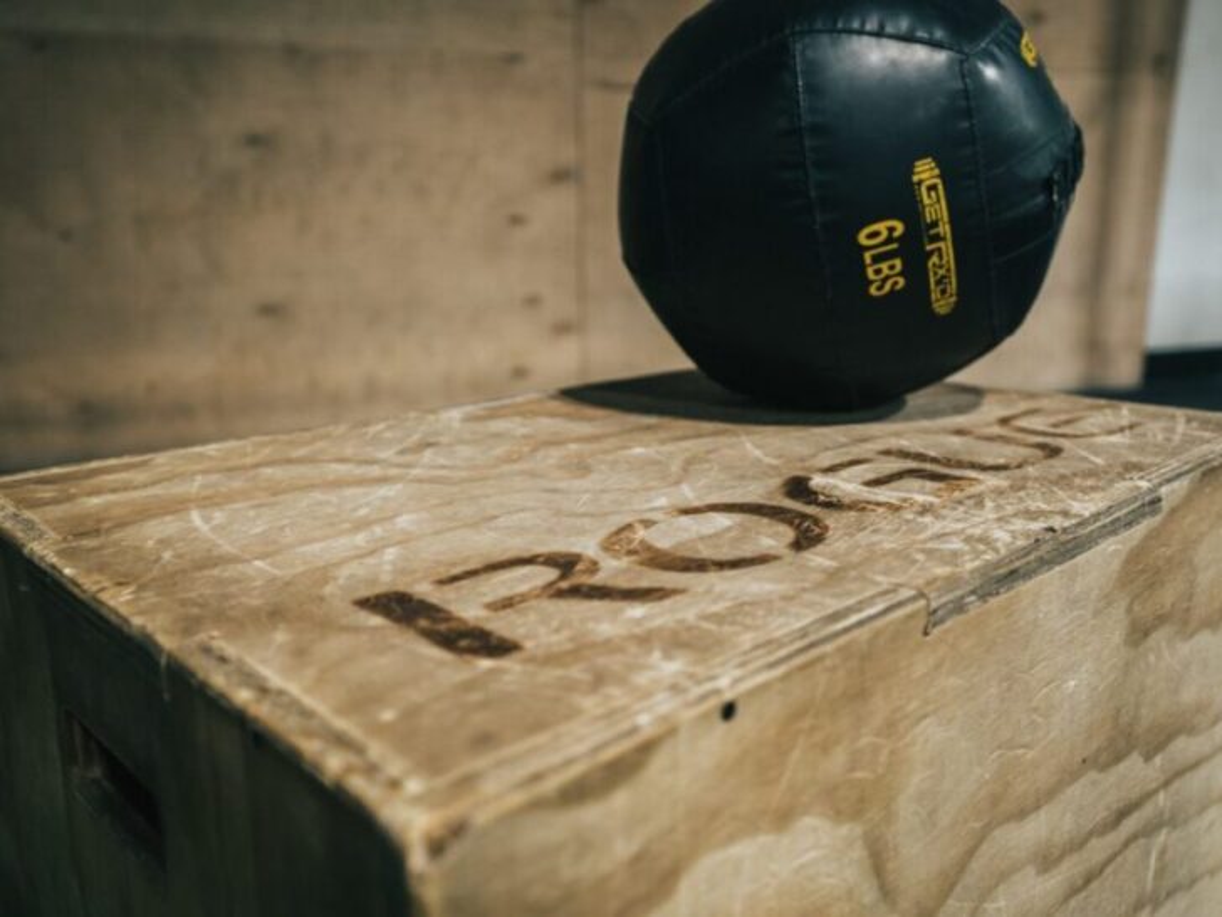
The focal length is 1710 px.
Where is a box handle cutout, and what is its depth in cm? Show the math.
Location: (113, 791)
Endpoints: (64, 711), (165, 864)
Size in pixels = √((165 − 64)² + (864 − 711)²) = 183 px
Real size ≈ 9.0 cm
Depth = focal length × real size ÷ size in pixels = 1710 × 9.0 ÷ 183 = 84.1 cm
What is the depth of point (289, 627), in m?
0.75
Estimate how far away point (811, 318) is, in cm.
101.8
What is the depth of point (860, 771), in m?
0.77
